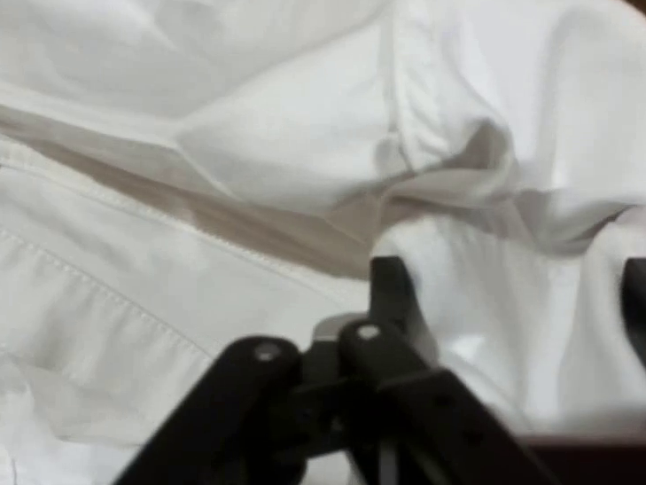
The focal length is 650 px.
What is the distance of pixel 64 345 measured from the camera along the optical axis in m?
0.27

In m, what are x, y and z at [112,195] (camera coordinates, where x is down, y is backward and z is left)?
(-0.019, -0.276, 0.084)

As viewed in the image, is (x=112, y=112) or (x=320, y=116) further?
(x=112, y=112)

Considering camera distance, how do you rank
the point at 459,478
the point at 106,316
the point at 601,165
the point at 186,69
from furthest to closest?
the point at 106,316 > the point at 186,69 > the point at 601,165 > the point at 459,478

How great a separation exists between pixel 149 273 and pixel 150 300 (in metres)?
0.01

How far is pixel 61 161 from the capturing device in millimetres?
274

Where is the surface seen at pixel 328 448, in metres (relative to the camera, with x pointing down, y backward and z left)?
(0.038, -0.120, -0.001)

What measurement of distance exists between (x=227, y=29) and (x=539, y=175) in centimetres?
11.2

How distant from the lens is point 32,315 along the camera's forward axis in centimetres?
27.0

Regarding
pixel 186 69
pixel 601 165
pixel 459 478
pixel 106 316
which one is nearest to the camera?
pixel 459 478

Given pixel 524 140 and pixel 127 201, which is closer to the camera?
pixel 524 140

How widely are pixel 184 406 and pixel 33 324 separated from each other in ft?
0.62

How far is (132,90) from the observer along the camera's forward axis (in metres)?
0.22

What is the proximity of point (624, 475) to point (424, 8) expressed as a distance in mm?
129

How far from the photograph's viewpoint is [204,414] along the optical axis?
102 millimetres

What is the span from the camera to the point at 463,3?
169 millimetres

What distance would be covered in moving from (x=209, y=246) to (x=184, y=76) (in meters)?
0.08

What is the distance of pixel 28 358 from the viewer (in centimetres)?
27.0

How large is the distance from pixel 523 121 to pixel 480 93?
1.3 centimetres

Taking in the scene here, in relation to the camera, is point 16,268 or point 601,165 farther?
point 16,268

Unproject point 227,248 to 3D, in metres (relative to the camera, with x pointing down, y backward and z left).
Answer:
(0.002, -0.270, 0.038)

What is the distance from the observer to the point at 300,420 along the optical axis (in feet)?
0.38

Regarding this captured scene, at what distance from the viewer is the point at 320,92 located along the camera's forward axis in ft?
0.58
